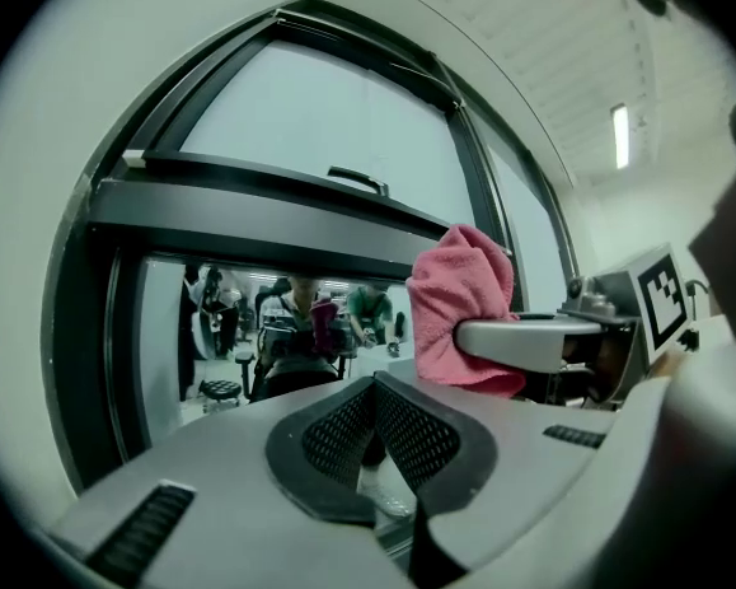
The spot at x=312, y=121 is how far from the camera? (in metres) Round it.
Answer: I'd estimate 0.33 metres.
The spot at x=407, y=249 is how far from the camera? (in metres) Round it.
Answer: I'd estimate 0.30 metres.
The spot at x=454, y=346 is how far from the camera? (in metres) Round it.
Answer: I'd estimate 0.14 metres.
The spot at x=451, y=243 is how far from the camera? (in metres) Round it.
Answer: I'd estimate 0.14 metres.
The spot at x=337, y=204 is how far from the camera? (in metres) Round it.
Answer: I'd estimate 0.25 metres.
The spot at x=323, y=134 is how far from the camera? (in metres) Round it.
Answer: I'd estimate 0.34 metres.
